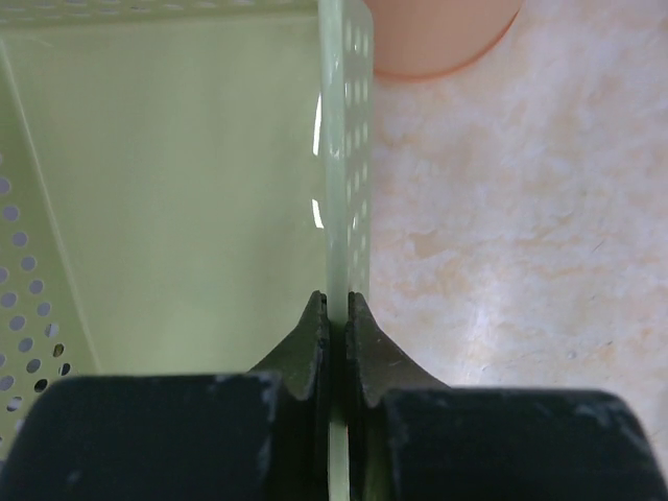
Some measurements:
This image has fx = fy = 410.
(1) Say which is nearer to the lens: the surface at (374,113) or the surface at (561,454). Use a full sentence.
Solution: Of the surface at (374,113) and the surface at (561,454), nearest the camera position is the surface at (561,454).
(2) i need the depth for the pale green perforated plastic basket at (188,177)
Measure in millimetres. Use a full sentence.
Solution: The scene depth at the pale green perforated plastic basket at (188,177) is 225 mm.
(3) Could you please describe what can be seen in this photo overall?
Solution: A pale green plastic basket with perforated sides fills the left part of the view, and a mottled, light-coloured surface lies to the right. Part of a smooth orange-pink object shows at the top. The dark fingers of the gripper are at the bottom, on either side of the basket's rim.
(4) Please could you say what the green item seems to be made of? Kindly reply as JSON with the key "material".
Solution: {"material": "plastic"}
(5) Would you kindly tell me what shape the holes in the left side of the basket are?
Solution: The holes are round.
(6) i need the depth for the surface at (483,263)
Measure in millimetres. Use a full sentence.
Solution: The scene depth at the surface at (483,263) is 433 mm.
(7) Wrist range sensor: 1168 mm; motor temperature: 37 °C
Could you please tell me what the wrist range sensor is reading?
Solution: The wrist range sensor is reading 1168 mm.
